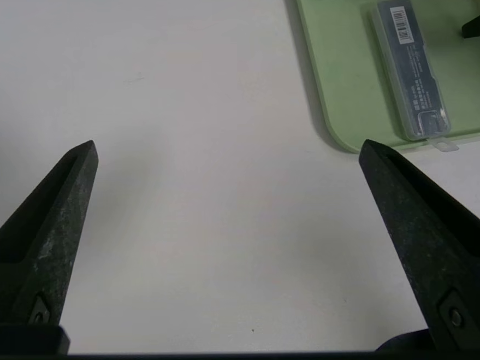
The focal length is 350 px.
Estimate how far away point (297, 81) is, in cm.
30.5
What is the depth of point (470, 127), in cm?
30.6
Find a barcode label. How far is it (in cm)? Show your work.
Pixel: (400, 17)
Edge pixels: (396, 6), (407, 43)
Apparent size = sqrt((407 - 396)^2 + (43 - 6)^2) = 39 px
Physical size: about 3.5 cm
Distance = focal length * physical size / apparent size = 350 * 3.5 / 39 = 31.4 cm
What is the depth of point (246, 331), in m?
0.27
